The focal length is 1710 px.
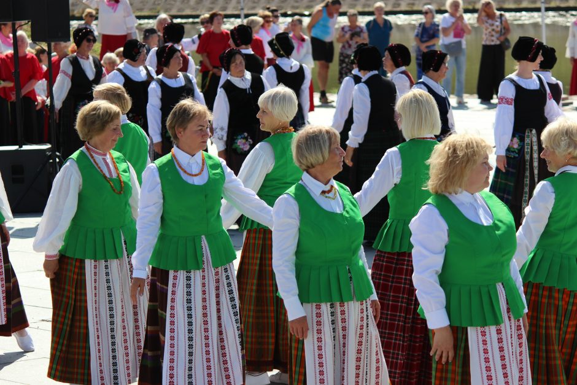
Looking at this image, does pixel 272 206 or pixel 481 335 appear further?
pixel 272 206

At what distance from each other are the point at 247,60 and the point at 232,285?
9.92 meters

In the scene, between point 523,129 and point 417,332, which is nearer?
point 417,332

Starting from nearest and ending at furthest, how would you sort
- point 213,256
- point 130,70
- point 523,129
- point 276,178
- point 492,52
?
point 213,256, point 276,178, point 523,129, point 130,70, point 492,52

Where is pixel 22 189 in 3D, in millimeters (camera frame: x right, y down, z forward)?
(-2718, -31, 17427)

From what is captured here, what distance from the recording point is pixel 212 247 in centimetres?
768

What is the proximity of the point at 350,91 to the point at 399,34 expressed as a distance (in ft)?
99.5

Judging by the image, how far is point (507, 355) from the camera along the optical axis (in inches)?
253

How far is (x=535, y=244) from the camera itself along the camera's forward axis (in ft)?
25.0

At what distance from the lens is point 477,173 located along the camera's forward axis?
6490 millimetres

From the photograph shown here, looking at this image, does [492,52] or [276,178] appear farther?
[492,52]

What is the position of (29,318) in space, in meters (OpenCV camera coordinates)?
(-1.66, 0.81, 10.94)

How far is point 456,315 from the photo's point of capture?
21.0 ft

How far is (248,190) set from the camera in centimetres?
797

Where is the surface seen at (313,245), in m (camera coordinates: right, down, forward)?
(0.10, 0.21, 6.80)

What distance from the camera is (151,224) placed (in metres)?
7.47

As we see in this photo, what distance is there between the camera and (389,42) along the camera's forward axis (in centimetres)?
3124

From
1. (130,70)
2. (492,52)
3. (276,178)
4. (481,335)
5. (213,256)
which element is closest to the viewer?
(481,335)

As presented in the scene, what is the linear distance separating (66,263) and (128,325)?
17.5 inches

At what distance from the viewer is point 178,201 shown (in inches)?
298

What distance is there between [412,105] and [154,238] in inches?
75.4

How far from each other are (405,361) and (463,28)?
19128 millimetres

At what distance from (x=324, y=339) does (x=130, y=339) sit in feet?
6.72
